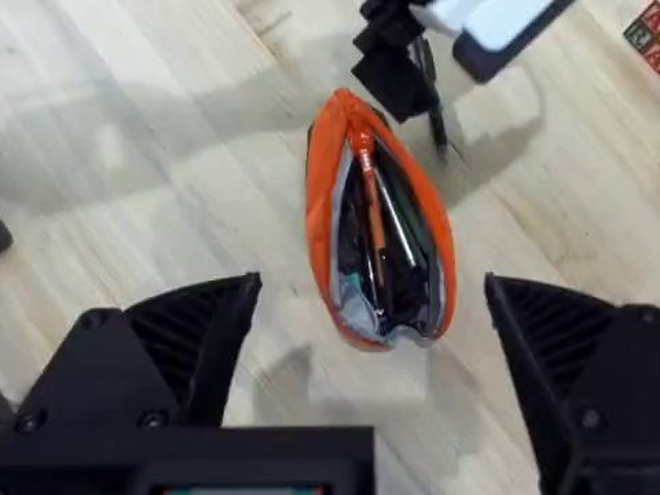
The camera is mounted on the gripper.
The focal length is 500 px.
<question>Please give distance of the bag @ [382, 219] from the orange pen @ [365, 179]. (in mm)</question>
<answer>As the crow flies, the bag @ [382, 219] to the orange pen @ [365, 179] is 45 mm.</answer>
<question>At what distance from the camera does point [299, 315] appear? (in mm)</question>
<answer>In camera coordinates, point [299, 315] has a depth of 457 mm.</answer>
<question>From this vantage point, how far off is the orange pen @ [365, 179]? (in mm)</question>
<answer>The camera sees the orange pen @ [365, 179] at a depth of 408 mm.</answer>
